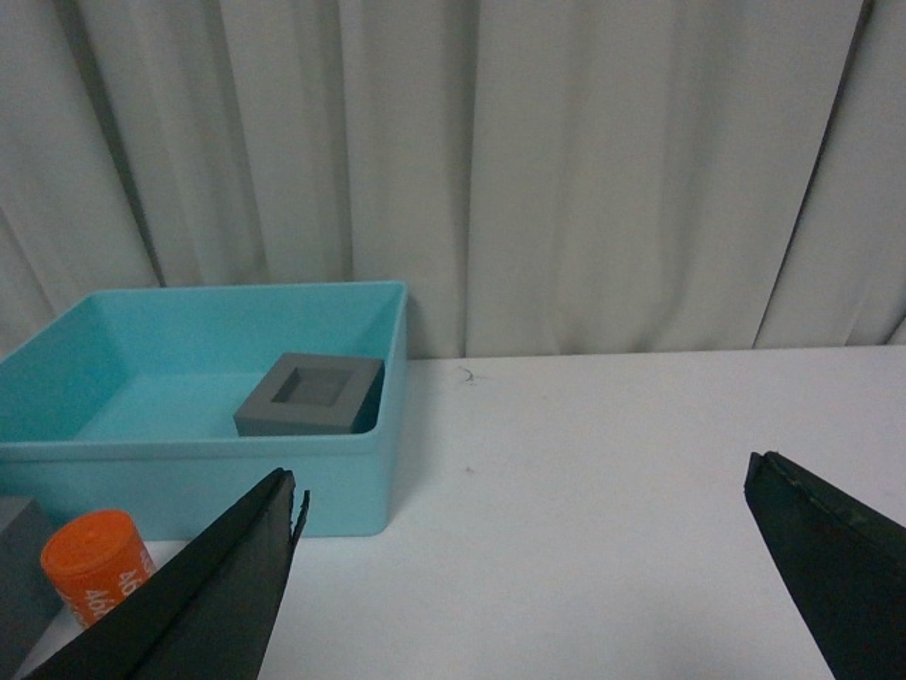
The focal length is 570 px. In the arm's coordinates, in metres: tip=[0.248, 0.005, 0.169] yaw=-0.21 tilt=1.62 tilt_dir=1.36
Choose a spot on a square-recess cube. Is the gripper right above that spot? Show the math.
Square-recess cube: pixel (313, 393)
Where the gripper would land: below the image
Gap right in the image ≈ -0.127 m
Gap up in the image ≈ 0.306 m
Image right, in the arm's axes = (cos(yaw), sin(yaw)) = (cos(-0.21), sin(-0.21)) = (0.978, -0.208)
Image up, in the arm's axes = (-sin(yaw), cos(yaw)) = (0.208, 0.978)
Move = gap right · image right + gap up · image up = -0.127 · (0.978, -0.208) + 0.306 · (0.208, 0.978) = (-0.061, 0.326) m
New position = tip + move = (0.248, 0.005) + (-0.061, 0.326) = (0.187, 0.331) m
Distance to move = √((-0.061)² + 0.326²) = 0.332 m
Lined up (within 0.02 m)? 0.332 ≥ 0.02, so no
